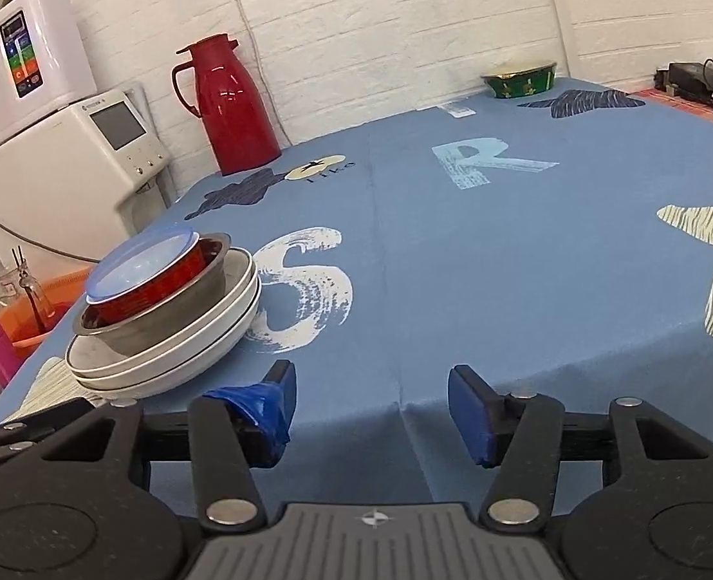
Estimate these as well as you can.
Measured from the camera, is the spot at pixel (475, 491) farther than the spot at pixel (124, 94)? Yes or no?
No.

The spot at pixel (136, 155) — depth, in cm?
Approx. 91.0 cm.

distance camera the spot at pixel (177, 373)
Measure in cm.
Approx. 30.2 cm.

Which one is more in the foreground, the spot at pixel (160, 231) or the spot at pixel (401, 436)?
The spot at pixel (401, 436).

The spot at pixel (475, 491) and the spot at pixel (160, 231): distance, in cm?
Approx. 66.1 cm.

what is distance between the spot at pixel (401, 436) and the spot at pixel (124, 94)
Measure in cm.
Approx. 104.6 cm.

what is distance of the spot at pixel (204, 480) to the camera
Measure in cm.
Approx. 6.5 cm.

